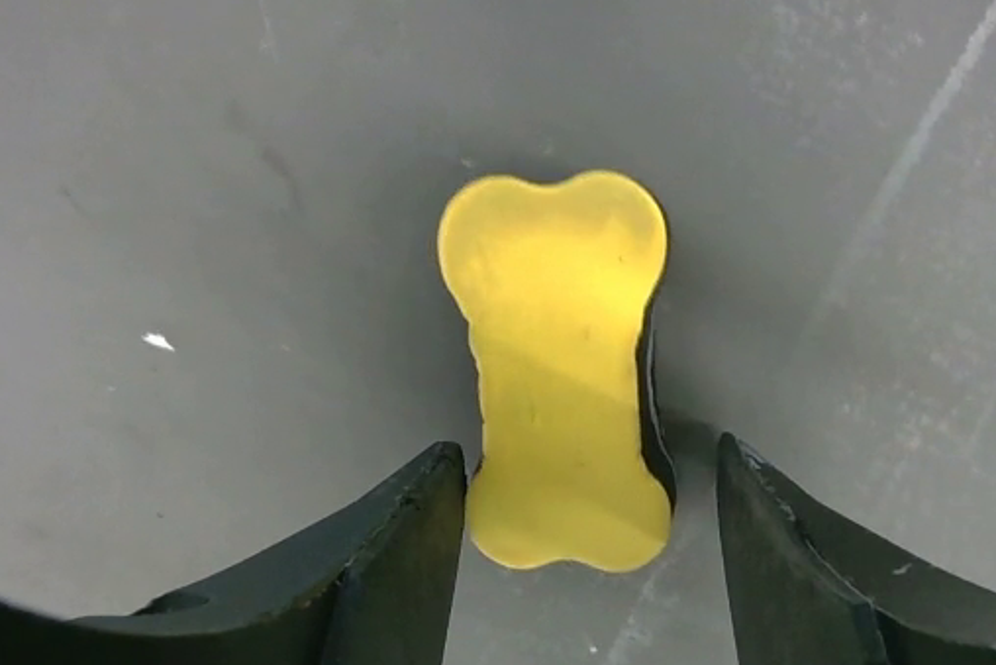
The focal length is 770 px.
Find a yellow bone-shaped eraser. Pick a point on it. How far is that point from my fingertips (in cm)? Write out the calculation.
Where the fingertips would meet: pixel (587, 461), depth ≈ 14.9 cm
Yellow bone-shaped eraser: pixel (553, 361), depth ≈ 13.2 cm
Forward = object depth − fingertip depth = 13.2 − 14.9 = -1.7 cm
Right of the fingertips ≈ -0.6 cm
Down from the fingertips ≈ -1.9 cm
Distance = √(forward² + right² + down²) = √((-1.7)² + (-0.6)² + (-1.9)²) = 2.6 cm
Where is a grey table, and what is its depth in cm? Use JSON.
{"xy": [181, 185], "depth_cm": 15.2}
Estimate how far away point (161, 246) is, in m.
0.16
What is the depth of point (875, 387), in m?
0.14
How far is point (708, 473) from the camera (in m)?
0.15
